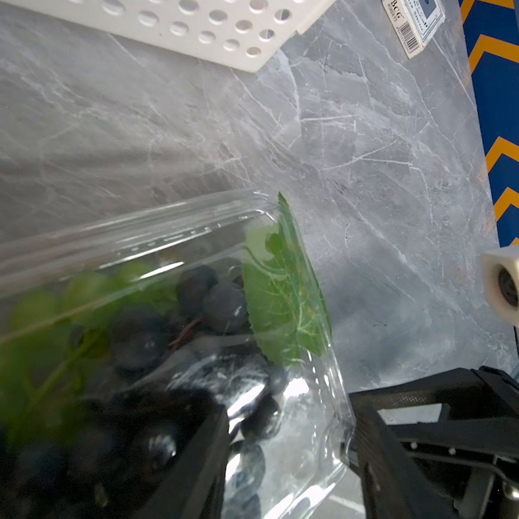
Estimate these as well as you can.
Distance, please: fingertips to the white perforated plastic basket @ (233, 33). I need it in millimeters. Format: JSON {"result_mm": 179}
